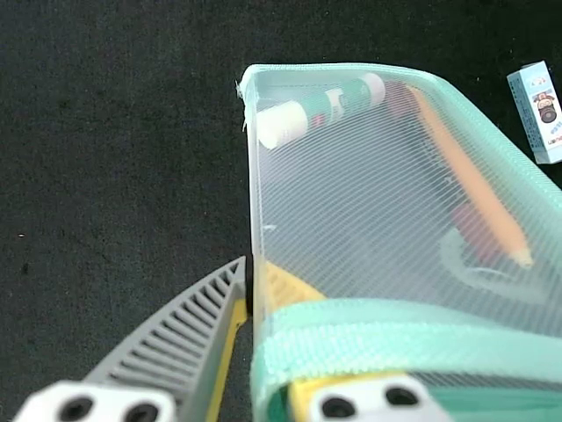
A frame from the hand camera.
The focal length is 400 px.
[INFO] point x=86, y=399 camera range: 0.070 meters
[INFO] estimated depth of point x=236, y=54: 0.266 meters
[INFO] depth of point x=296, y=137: 0.253 meters
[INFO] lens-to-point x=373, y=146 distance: 0.243 meters
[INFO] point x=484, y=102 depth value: 0.258 meters
